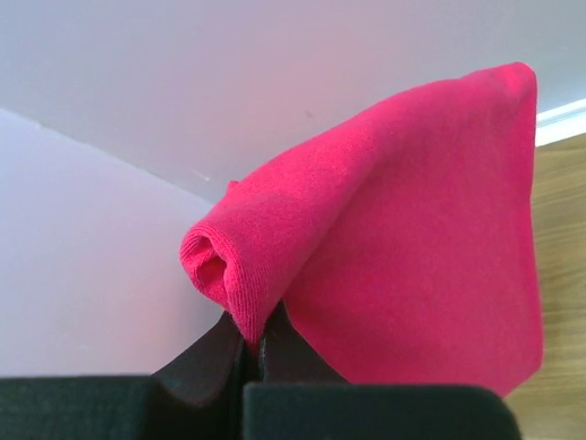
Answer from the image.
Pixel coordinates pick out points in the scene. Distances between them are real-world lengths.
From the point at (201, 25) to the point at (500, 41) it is 23.3 centimeters.
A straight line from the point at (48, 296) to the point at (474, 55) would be 43.2 centimeters long.
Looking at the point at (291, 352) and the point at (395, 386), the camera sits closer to the point at (395, 386).
